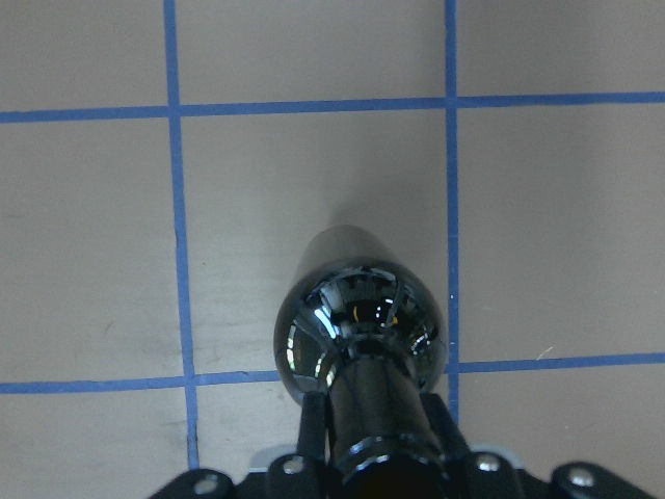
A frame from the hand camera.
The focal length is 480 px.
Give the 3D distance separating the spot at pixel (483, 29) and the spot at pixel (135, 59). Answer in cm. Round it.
30 centimeters.
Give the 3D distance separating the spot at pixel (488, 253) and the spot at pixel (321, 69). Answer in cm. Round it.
22 centimeters.
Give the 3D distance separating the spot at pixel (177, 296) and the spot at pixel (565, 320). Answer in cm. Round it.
35 centimeters.
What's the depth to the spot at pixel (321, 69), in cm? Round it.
41 centimeters.
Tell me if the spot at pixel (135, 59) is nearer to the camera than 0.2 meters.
No.
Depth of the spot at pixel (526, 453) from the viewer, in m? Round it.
0.45 meters.
